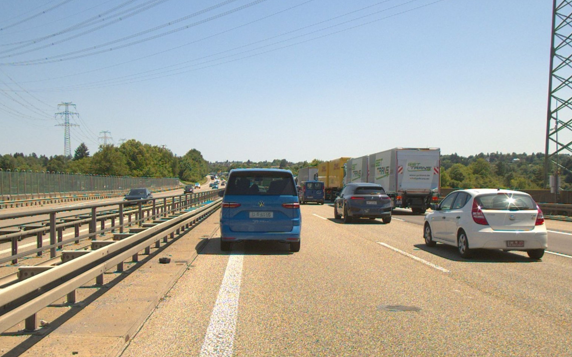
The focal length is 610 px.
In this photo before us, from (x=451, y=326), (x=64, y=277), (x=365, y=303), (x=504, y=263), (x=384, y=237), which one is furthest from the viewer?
(x=384, y=237)

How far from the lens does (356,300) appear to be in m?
8.14

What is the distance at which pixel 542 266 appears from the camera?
12.0 m

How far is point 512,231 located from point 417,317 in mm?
6439

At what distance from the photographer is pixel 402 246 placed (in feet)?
52.1

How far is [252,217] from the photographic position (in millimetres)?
13355

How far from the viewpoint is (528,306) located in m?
8.04

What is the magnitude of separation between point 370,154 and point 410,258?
94.1 ft

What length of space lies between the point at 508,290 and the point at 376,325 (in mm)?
3370

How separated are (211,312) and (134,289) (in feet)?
5.16

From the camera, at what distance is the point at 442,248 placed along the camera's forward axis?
1538cm

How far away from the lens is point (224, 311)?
730cm

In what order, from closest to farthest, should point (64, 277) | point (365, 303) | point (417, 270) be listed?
point (64, 277), point (365, 303), point (417, 270)

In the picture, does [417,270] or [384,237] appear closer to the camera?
[417,270]

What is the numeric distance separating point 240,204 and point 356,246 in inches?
145

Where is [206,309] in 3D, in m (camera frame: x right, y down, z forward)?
(-0.98, 1.54, 7.43)

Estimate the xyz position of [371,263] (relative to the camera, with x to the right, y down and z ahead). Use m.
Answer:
(1.69, 1.61, 12.19)

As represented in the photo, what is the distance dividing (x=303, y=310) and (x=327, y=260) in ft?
16.7

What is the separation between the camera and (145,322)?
6.68 meters

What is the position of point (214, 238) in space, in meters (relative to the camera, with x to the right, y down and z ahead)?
(-2.07, 1.66, 17.43)

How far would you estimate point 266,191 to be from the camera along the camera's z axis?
13489 mm

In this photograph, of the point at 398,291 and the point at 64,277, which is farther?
the point at 398,291

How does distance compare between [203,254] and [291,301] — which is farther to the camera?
[203,254]
